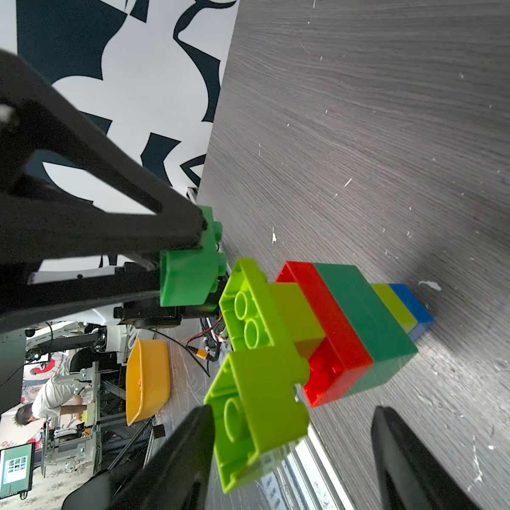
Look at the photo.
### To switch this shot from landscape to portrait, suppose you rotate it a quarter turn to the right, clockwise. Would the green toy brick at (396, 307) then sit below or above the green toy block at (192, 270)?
below

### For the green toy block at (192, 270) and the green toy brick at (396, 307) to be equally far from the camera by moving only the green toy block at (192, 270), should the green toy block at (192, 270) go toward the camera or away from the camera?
away from the camera

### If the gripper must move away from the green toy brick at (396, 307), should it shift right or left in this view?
left

